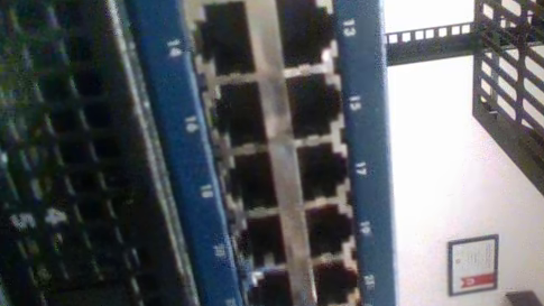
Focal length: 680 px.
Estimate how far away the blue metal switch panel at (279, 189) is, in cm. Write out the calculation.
Physical size ≈ 4.3 cm
Endpoints: (180, 212), (388, 165)
Apparent size = √((388 - 180)² + (212 - 165)²) = 213 px
Distance from the camera = focal length · physical size / apparent size = 680 · 4.3 / 213 = 13.7 cm
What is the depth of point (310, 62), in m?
0.13
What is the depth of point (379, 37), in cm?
12.7
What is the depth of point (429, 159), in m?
3.76
